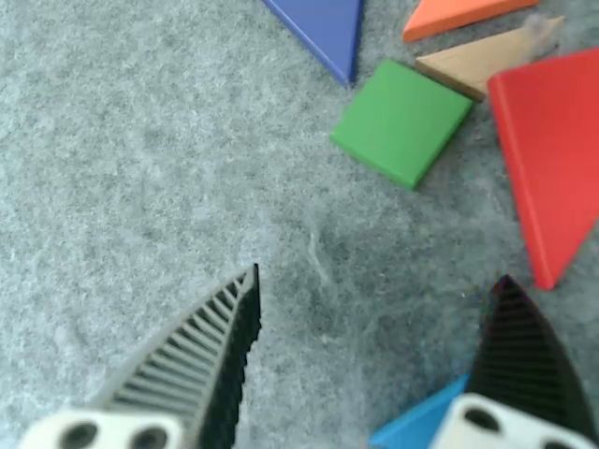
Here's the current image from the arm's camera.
If I drew a straight line from the tan triangle at <464, 67> to the red triangle at <546, 100>, how long would it be? Measure in m.
0.03 m.
Can you estimate how wide the green square at <400, 121> actually is?
(A) 0.03 m (B) 0.05 m
A
So how far is the green square at <400, 121> from the purple triangle at <325, 23>?
(A) 0.02 m (B) 0.05 m
B
